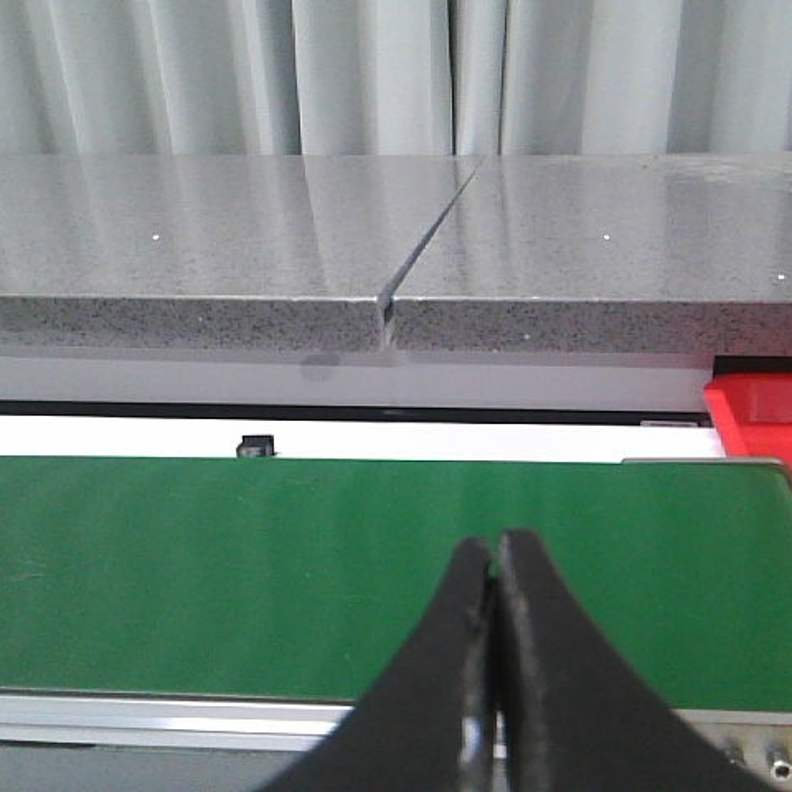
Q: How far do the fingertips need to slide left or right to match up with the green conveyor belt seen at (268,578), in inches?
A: With respect to the gripper tips, the lateral displacement of the green conveyor belt seen at (268,578) is 3.5 inches to the left.
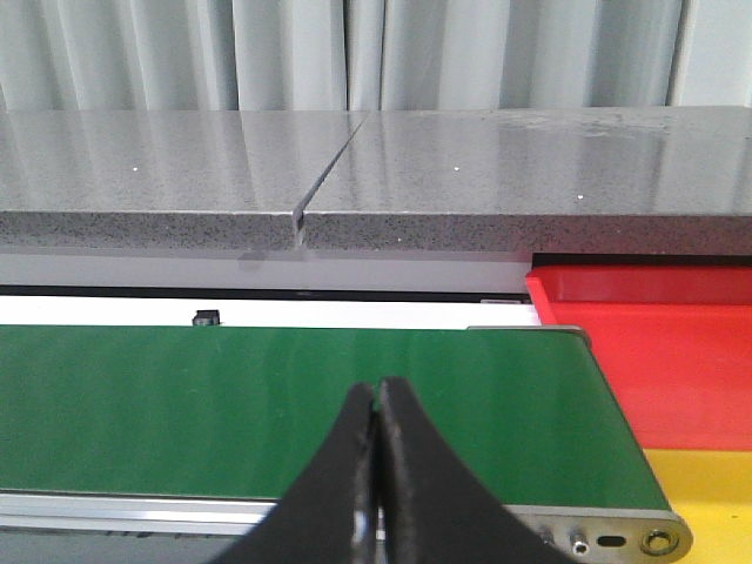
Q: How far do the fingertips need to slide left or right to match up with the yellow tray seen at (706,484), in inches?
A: With respect to the gripper tips, the lateral displacement of the yellow tray seen at (706,484) is 7.3 inches to the right.
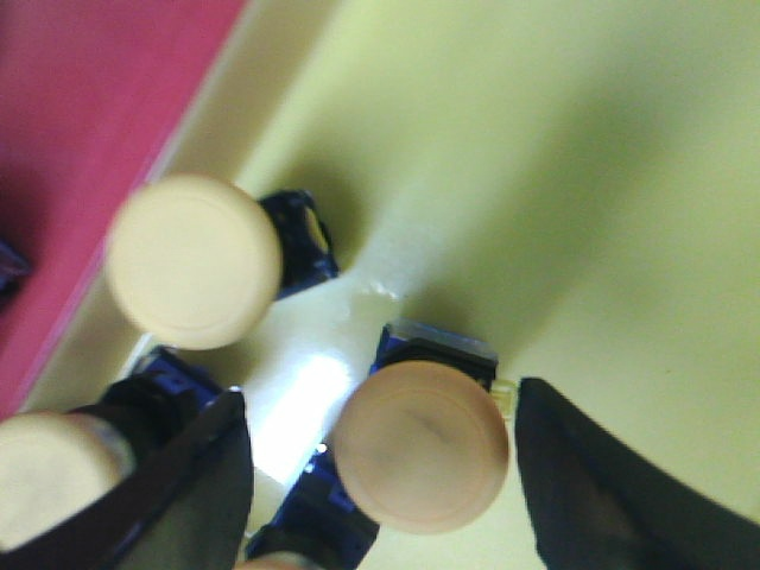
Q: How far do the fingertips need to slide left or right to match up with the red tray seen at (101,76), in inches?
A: With respect to the gripper tips, the lateral displacement of the red tray seen at (101,76) is 3.9 inches to the left.
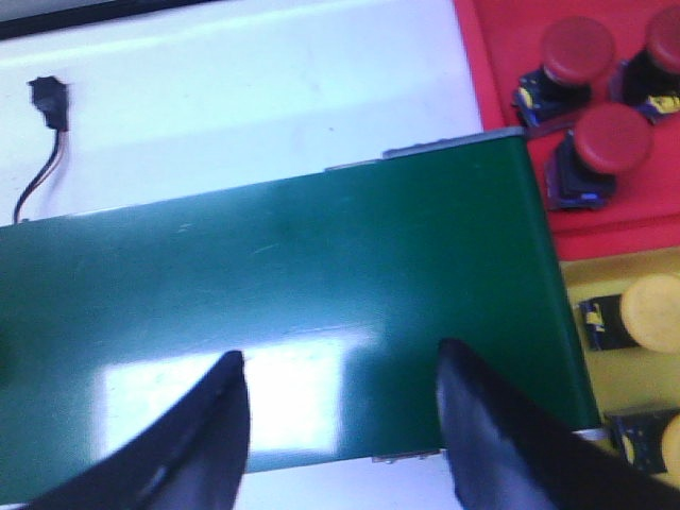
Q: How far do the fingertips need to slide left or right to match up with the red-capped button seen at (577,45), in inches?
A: With respect to the gripper tips, the lateral displacement of the red-capped button seen at (577,45) is 4.9 inches to the right.
